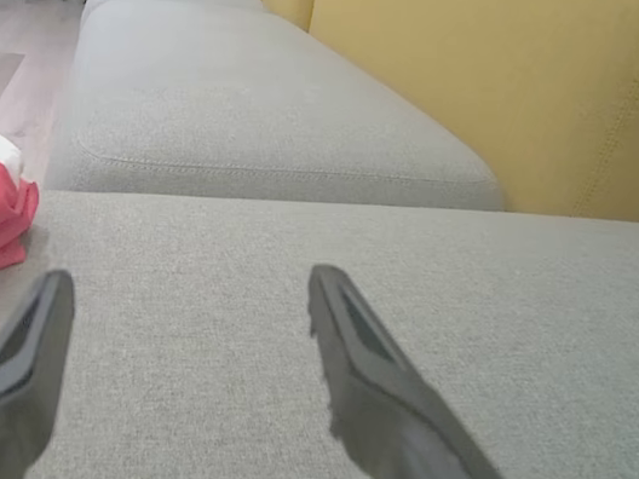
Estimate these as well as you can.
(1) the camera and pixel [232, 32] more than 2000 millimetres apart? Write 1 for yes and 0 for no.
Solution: 0
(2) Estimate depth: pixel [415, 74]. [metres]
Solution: Relative to the camera, pixel [415, 74] sits at a depth of 1.100 metres.
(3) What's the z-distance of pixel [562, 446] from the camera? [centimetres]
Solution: The depth of pixel [562, 446] is 30.5 centimetres.
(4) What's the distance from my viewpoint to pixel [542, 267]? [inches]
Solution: The camera sees pixel [542, 267] at a depth of 18.4 inches.
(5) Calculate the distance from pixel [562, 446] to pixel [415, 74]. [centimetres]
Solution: From pixel [562, 446] to pixel [415, 74] it is 88.7 centimetres.
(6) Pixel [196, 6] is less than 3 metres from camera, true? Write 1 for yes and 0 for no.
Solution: 1
